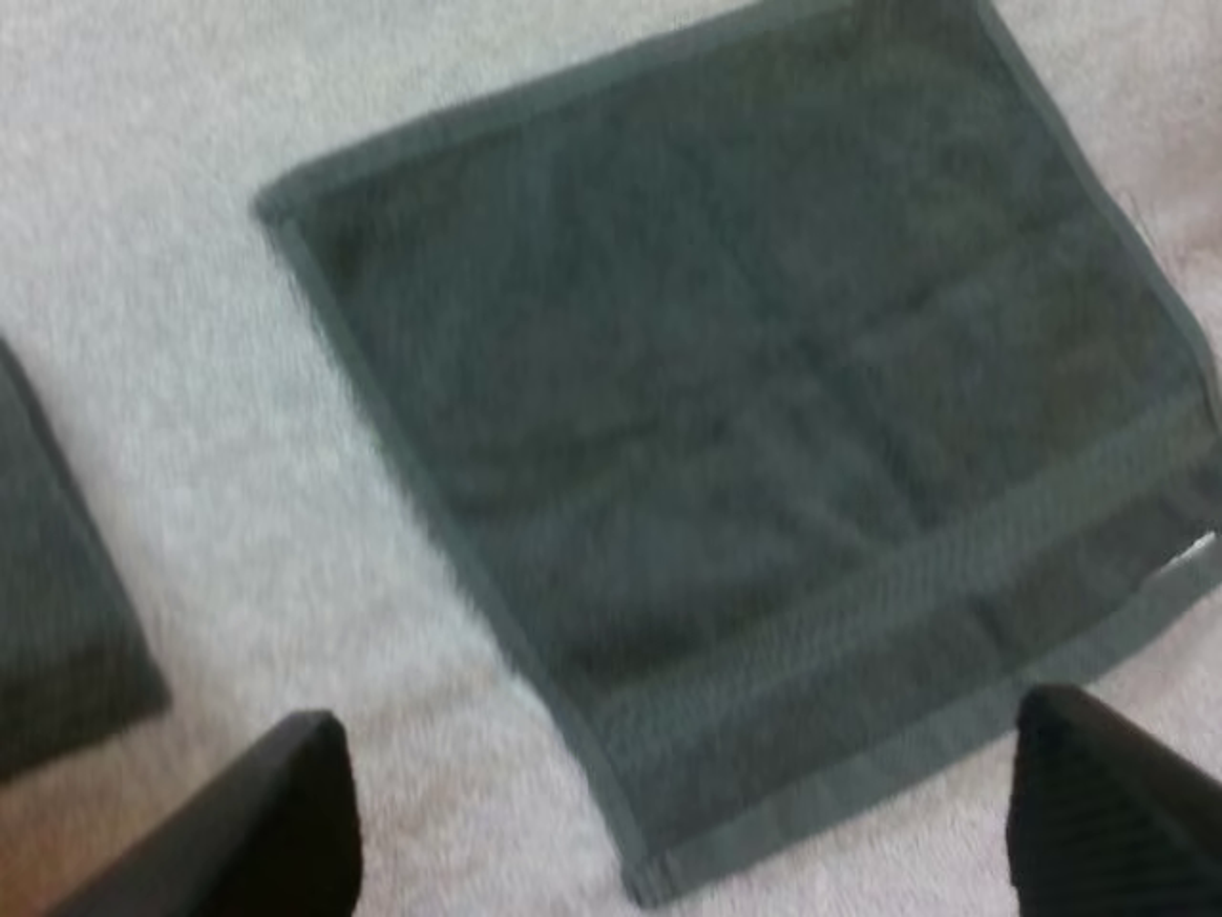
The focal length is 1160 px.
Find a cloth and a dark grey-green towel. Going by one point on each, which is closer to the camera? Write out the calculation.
Cloth: at (287, 577), depth ~ 35.5 cm
Dark grey-green towel: at (783, 381), depth ~ 41.3 cm
Depths: 35.5 < 41.3
Answer: cloth
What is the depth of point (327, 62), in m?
0.411
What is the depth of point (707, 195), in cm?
42.8
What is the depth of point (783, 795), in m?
0.370
